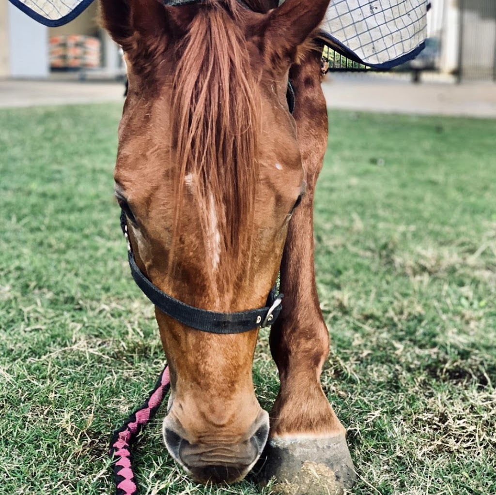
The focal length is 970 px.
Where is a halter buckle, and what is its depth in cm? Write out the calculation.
Position in the image: (271, 311)
Endpoints: (263, 326), (280, 295)
Size in the image = √((280 - 263)² + (326 - 295)²) = 35 px
Real size ≈ 4.3 cm
Depth = focal length × real size / size in the image = 970 × 4.3 / 35 = 119.2 cm
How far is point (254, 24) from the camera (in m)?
1.20
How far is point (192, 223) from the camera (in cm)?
111.2
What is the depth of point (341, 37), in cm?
138.5
